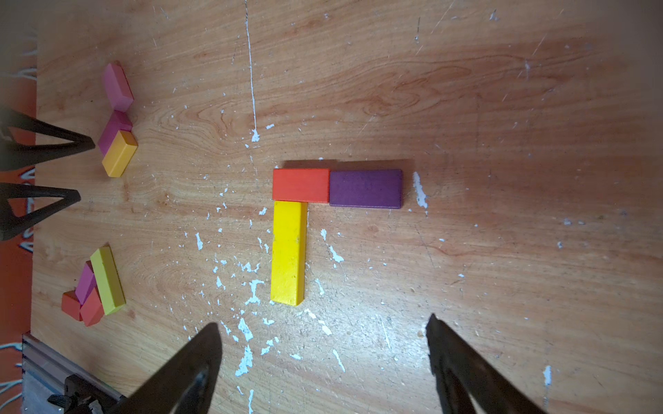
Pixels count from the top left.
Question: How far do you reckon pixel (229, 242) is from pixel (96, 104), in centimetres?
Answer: Approx. 36 centimetres

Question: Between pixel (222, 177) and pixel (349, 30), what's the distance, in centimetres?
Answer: Approx. 19 centimetres

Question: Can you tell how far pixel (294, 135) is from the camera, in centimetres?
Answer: Approx. 23 centimetres

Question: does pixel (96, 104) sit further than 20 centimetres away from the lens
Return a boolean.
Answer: True

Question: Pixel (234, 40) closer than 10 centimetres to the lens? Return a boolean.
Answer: False

